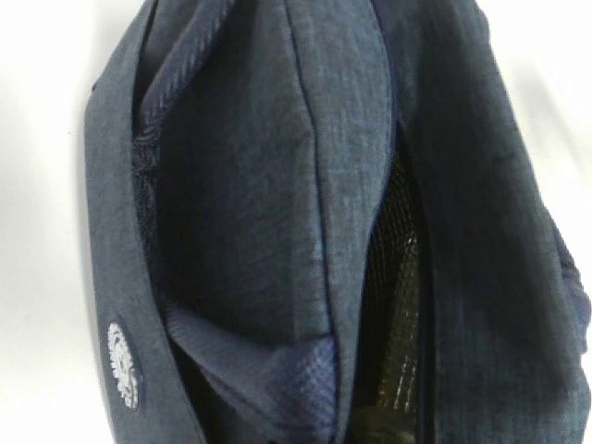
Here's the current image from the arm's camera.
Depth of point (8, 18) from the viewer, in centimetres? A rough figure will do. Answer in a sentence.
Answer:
Point (8, 18) sits 29 cm from the camera.
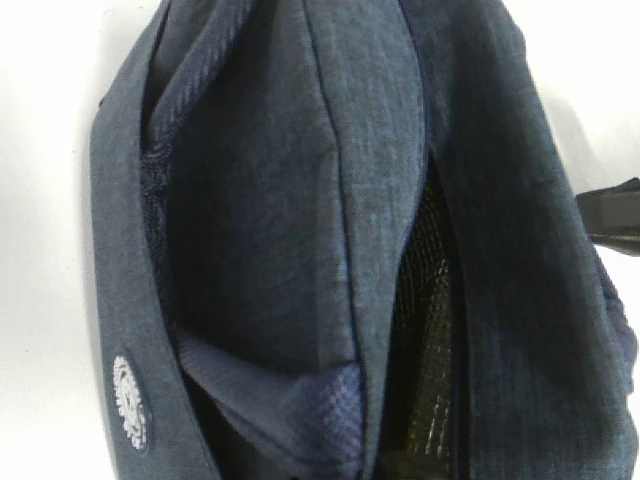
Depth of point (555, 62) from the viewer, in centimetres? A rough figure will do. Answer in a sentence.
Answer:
Point (555, 62) sits 47 cm from the camera.
